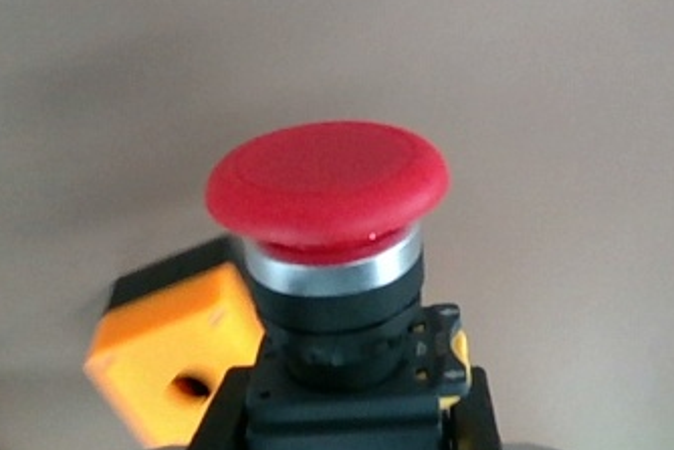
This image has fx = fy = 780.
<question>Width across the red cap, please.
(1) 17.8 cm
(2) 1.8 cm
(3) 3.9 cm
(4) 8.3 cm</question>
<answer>(3) 3.9 cm</answer>
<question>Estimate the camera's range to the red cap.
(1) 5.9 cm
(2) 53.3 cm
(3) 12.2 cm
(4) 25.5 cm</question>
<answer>(3) 12.2 cm</answer>
